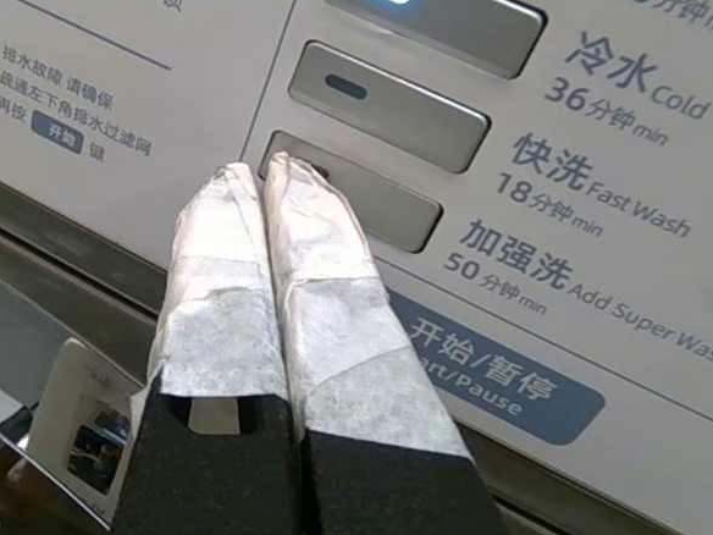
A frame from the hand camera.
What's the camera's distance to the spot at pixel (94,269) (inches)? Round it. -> 6 in
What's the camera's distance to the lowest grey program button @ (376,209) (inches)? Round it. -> 5 in
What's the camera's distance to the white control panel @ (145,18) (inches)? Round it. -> 4 in
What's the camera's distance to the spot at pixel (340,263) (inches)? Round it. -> 4 in
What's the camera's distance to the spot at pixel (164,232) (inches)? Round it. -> 5 in
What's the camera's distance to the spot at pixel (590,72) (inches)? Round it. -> 4 in
